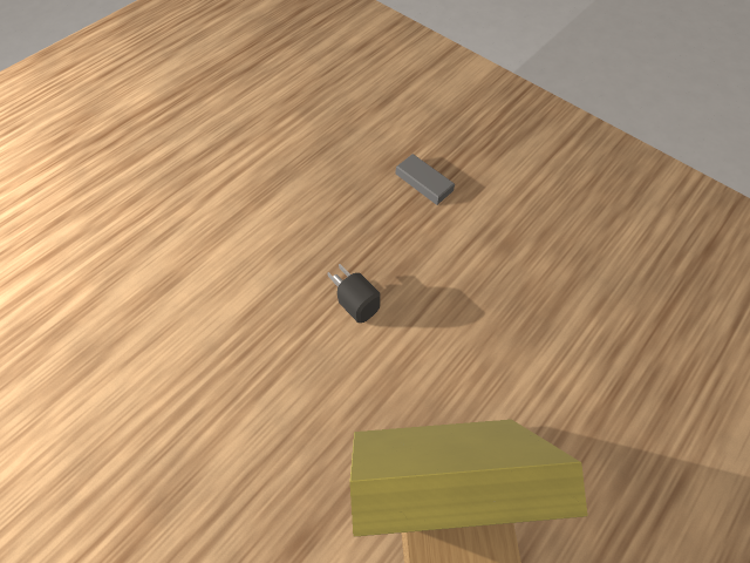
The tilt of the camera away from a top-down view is 28°.
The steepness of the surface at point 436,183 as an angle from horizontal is 0°.
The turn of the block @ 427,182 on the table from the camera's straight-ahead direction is 45°.
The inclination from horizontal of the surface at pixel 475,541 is 0°.
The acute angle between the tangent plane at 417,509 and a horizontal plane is 22°.
